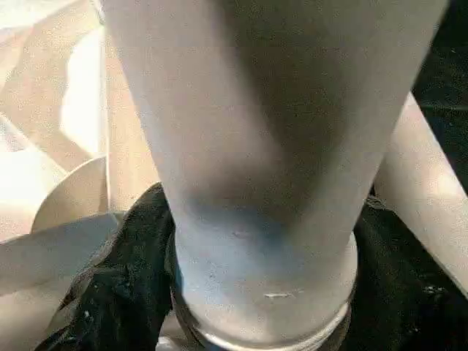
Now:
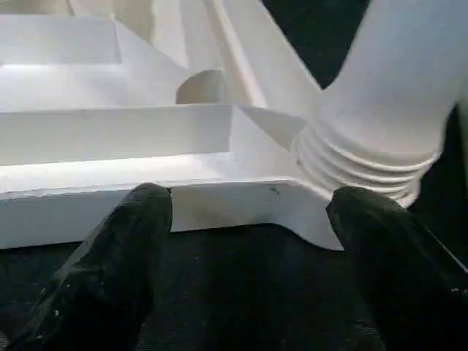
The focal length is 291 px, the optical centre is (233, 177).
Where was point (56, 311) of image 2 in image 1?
on the gripper
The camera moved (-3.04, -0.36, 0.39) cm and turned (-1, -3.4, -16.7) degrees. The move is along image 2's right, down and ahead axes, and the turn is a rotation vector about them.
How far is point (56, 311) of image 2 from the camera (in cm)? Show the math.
In image 1: it moves with the camera, so can't triangulate
Depth: about 5.0 cm
